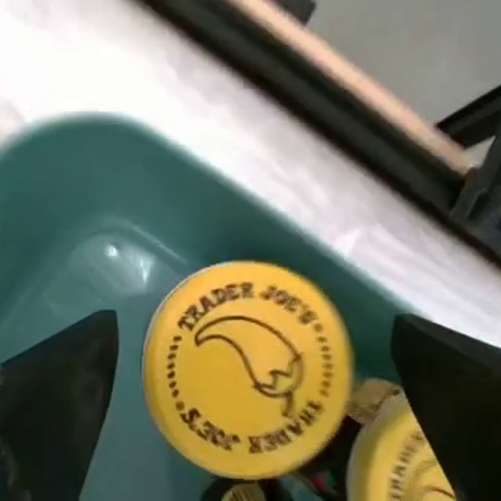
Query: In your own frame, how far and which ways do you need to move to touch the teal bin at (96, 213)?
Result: Along the gripper's own axes, the teal bin at (96, 213) is offset from the fingertips by 61 millimetres left, 3 millimetres up and 92 millimetres forward.
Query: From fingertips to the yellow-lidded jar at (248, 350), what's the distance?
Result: Measured from the fingertips, the yellow-lidded jar at (248, 350) is 7 millimetres away.
